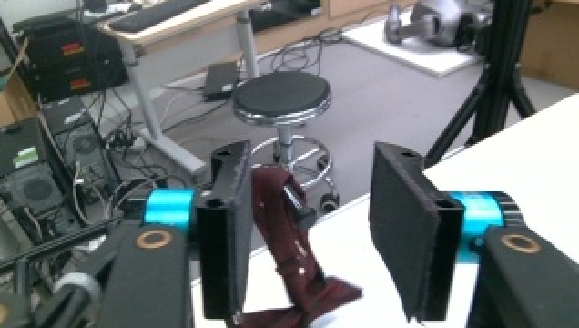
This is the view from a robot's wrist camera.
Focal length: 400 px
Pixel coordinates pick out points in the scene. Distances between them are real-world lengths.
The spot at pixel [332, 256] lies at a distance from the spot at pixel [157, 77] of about 5.1 feet.
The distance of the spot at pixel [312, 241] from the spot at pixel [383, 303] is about 0.3 feet.
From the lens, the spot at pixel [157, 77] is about 5.7 feet away.
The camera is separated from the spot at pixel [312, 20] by 9.4 feet.
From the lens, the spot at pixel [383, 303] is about 1.2 feet away.
